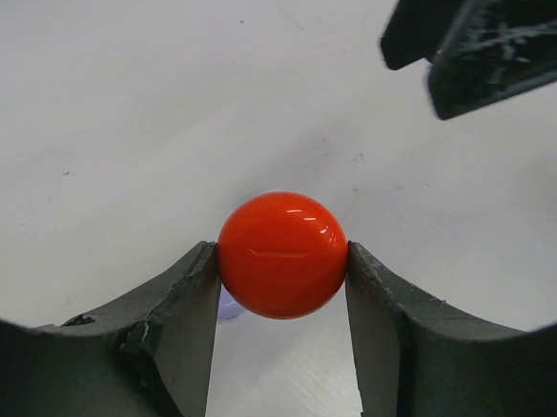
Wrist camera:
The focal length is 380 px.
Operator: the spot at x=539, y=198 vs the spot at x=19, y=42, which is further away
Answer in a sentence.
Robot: The spot at x=19, y=42 lies farther out.
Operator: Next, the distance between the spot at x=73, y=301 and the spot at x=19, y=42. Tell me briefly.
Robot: Close to 32.4 cm.
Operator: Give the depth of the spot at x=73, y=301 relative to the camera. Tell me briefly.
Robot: Estimated at 28.4 cm.
